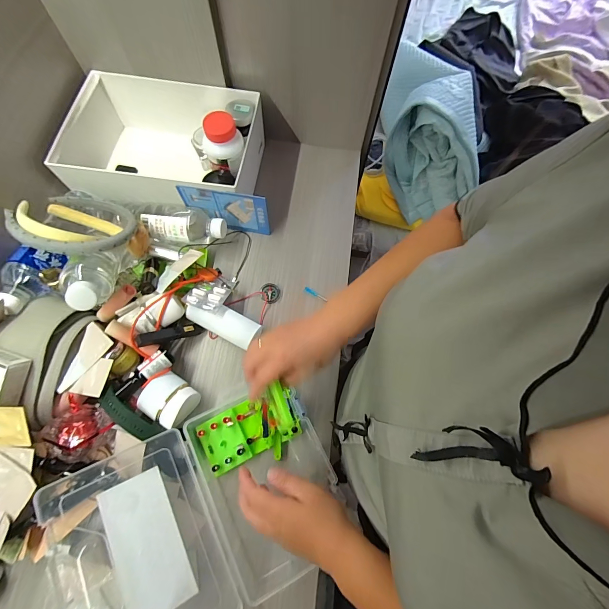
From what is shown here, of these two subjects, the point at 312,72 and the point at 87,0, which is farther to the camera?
the point at 312,72

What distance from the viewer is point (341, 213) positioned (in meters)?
0.67

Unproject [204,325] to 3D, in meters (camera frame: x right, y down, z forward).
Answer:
(-0.156, 0.033, 0.508)

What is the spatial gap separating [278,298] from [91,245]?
274 mm

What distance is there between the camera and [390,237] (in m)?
0.90

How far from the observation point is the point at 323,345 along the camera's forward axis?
0.38 metres

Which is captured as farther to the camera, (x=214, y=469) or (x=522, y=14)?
(x=522, y=14)

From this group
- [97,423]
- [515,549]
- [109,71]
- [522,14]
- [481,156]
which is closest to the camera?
[515,549]

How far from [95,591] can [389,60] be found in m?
0.86

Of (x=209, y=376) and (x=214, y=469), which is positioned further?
(x=209, y=376)

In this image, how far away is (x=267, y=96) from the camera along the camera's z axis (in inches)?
23.06

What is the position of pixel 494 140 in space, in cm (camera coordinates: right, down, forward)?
(53.3, -45.9, 91.4)

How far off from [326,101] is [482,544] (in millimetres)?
696

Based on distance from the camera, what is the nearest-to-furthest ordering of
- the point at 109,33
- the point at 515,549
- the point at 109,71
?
the point at 515,549
the point at 109,33
the point at 109,71

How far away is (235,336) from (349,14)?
0.55m

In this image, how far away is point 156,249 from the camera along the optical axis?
53.0 centimetres

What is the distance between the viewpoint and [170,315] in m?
0.49

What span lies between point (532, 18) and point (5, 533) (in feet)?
6.18

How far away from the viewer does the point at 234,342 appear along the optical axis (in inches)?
19.70

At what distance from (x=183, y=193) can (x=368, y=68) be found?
415mm

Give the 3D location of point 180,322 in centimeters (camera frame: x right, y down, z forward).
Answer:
(-19.1, 2.7, 50.3)

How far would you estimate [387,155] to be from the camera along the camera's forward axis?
80.2cm

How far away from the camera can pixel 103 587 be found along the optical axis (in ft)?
1.34
